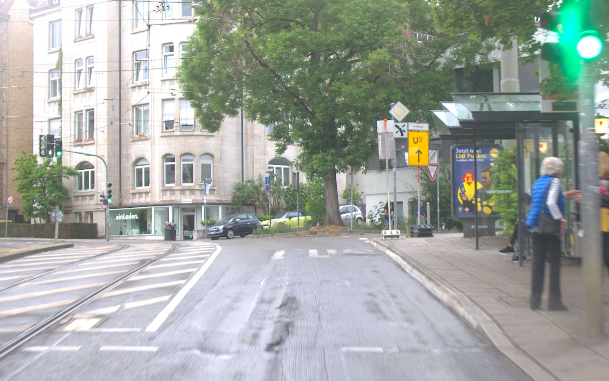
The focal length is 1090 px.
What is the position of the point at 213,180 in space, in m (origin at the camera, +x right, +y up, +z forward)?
(-5.89, 0.39, 71.80)

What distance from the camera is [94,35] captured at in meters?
77.4

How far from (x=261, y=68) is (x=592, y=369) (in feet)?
158

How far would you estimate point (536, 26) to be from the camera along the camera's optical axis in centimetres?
1567

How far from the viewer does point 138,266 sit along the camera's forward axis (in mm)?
19818

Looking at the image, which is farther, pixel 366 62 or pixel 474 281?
pixel 366 62

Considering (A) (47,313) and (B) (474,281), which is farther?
(B) (474,281)

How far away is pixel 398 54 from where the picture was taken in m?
50.0

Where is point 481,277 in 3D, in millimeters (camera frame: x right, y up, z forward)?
(2577, -1293, 15602)

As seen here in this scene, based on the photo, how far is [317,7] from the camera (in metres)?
47.0

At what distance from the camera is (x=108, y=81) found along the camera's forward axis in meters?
76.0

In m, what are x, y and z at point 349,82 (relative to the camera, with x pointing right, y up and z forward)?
(1.98, 4.42, 46.33)

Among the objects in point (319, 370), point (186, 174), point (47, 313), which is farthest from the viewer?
point (186, 174)

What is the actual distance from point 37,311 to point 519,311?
5.73 m

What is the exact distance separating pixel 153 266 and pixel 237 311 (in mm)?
6980

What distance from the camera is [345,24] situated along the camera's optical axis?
47.2 meters

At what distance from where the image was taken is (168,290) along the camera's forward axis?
1519cm

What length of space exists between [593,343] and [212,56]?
147 ft

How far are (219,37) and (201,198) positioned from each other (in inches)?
816

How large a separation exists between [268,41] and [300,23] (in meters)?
1.69

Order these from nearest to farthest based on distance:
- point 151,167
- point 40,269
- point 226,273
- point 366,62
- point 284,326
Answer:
point 284,326, point 226,273, point 40,269, point 366,62, point 151,167

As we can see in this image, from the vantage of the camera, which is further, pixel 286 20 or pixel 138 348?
pixel 286 20

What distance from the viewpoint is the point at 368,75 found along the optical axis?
1806 inches
